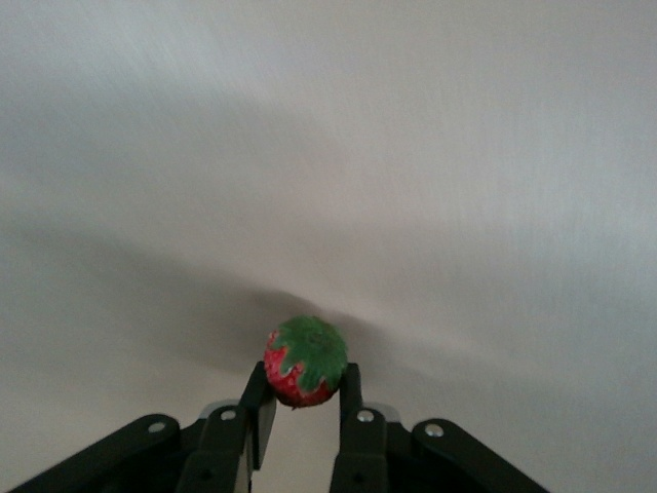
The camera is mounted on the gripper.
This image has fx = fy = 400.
1. Taking depth into account, what's the distance between the surface at (539, 368) and the surface at (157, 237)? A rough figure will do.
~168 mm
2. Taking depth into account, what's the distance between the surface at (235, 45) and the surface at (581, 387)? A rough figure will do.
~196 mm
3. Taking depth into account, what's the distance between the surface at (404, 228) and the surface at (124, 298)? A rough figure will do.
~121 mm
4. The surface at (404, 228) — depth? A rough figure will do.
Close to 156 mm.
5. Report the depth value at the surface at (391, 93). A rough figure will do.
Close to 146 mm.
6. What's the depth to the surface at (124, 298)? A rough figure will do.
Approximately 168 mm.
7. From this vantage point, how far off is the surface at (235, 45)? A rough figure will do.
Estimated at 145 mm.
